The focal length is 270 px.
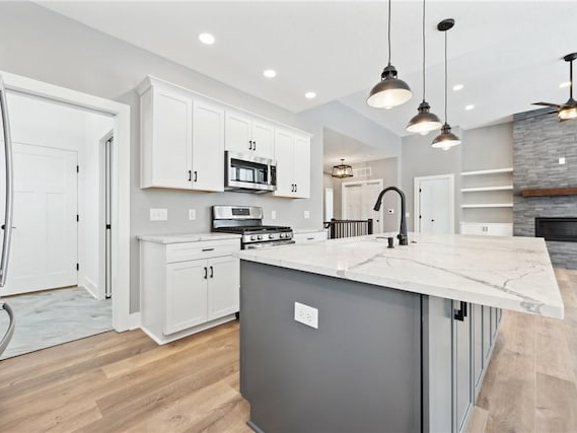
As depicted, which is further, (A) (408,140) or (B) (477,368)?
(A) (408,140)

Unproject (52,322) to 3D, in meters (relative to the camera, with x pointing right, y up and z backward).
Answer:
(-2.33, -1.05, -2.68)

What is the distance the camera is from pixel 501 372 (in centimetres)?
186

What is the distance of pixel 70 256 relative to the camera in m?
4.02

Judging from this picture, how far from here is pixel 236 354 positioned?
2.14 meters

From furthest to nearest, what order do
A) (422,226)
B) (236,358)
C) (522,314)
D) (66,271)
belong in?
(422,226), (66,271), (522,314), (236,358)

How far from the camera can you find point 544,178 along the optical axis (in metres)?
5.54

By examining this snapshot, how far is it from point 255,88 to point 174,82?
3.22 ft

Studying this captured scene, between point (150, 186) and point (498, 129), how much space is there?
7321mm

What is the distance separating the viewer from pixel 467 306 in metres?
1.27

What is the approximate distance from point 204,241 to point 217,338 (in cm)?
87

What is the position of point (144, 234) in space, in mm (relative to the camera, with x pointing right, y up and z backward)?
(-1433, -182, -2711)

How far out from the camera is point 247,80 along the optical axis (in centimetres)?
327

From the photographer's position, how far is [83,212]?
163 inches

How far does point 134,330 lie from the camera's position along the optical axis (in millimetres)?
2602

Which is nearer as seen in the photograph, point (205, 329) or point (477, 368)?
point (477, 368)

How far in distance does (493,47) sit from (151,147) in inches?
156

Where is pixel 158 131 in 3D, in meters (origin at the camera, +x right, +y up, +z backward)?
(-1.23, 0.80, -2.57)

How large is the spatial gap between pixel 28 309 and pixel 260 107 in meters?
3.62

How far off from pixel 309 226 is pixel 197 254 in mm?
2432

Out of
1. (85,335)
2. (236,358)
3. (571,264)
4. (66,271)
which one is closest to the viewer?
(236,358)

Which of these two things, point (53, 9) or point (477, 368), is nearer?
point (477, 368)

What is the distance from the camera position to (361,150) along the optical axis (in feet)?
21.2
